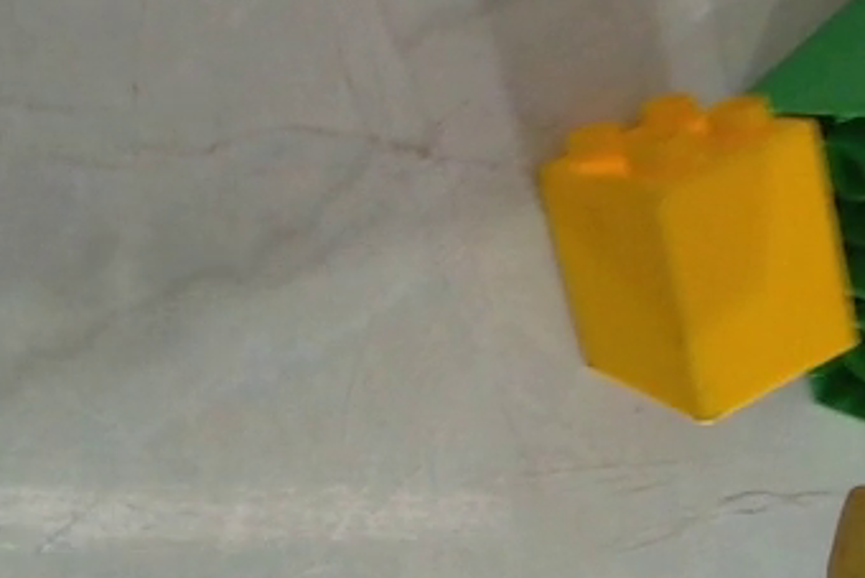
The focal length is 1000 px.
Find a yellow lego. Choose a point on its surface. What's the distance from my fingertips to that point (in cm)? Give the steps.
Where the fingertips would meet: at (360, 544), depth ≈ 9.3 cm
Yellow lego: at (698, 253), depth ≈ 14.6 cm
Forward = object depth − fingertip depth = 14.6 − 9.3 = 5.3 cm
Right of the fingertips ≈ 5.0 cm
Down from the fingertips ≈ -2.2 cm
Straight-line distance = √(forward² + right² + down²) = √(5.3² + 5.0² + (-2.2)²) = 7.6 cm
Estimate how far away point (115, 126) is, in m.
0.144
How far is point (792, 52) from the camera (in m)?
0.189
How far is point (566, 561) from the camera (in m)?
0.180
